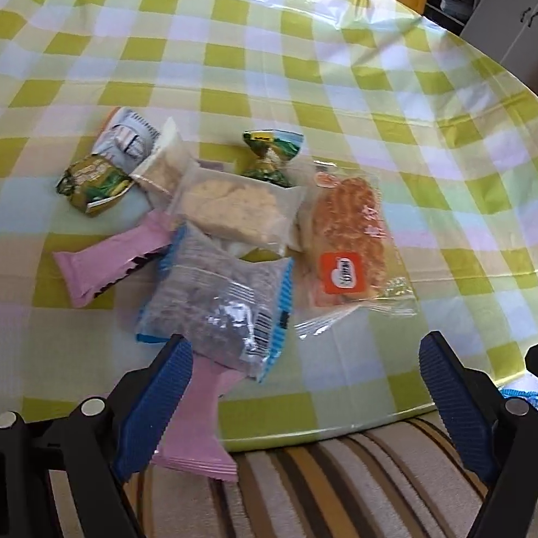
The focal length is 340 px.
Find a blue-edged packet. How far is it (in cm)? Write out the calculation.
Location: (228, 304)
Opposite edges: (203, 354), (237, 258)
Apparent span = √((237 - 203)² + (354 - 258)²) = 102 px
Physical span ≈ 5.5 cm
Depth = focal length × physical span / apparent span = 340 × 5.5 / 102 = 18.3 cm
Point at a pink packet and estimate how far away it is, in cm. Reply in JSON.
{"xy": [91, 269], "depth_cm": 16.4}
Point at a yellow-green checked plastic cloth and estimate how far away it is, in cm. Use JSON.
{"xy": [280, 24], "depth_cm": 45.6}
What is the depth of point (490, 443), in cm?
6.2
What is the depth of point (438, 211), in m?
0.364
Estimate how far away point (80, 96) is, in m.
0.273
